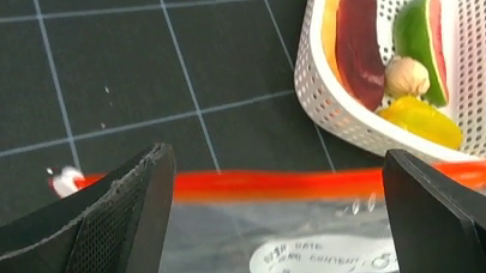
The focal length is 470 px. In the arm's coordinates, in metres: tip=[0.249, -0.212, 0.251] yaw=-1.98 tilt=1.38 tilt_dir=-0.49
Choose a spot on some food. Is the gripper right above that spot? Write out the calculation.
Food: at (409, 113)
Going straight down, the gripper lands at: (145, 266)
Error right in the image ≈ 0.213 m
Error up in the image ≈ 0.144 m
Image right, in the arm's axes = (cos(yaw), sin(yaw)) = (cos(-1.98), sin(-1.98)) = (-0.398, -0.917)
Image up, in the arm's axes = (-sin(yaw), cos(yaw)) = (0.917, -0.398)
Move = error right * image right + error up * image up = 0.213 * (-0.398, -0.917) + 0.144 * (0.917, -0.398) = (0.047, -0.253) m
Goal = tip + move = (0.249, -0.212) + (0.047, -0.253) = (0.296, -0.465) m
Distance to move = sqrt(0.047^2 + (-0.253)^2) = 0.257 m
Lined up (within 0.02 m)? 0.257 >= 0.02, so no
